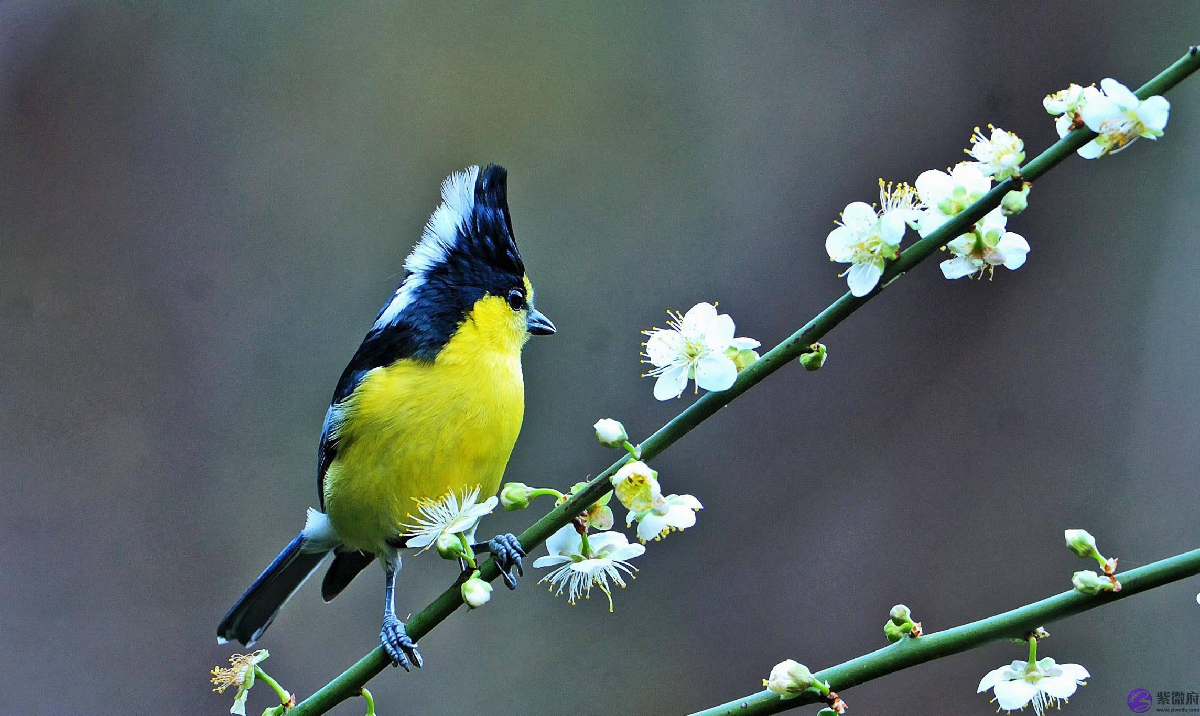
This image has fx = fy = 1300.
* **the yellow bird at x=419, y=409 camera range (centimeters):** 34.5
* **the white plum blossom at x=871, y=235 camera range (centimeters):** 23.8
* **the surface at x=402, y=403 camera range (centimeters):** 34.8
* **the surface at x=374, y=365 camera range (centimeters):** 36.4
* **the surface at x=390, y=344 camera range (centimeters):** 36.3
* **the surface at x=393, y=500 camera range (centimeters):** 34.7
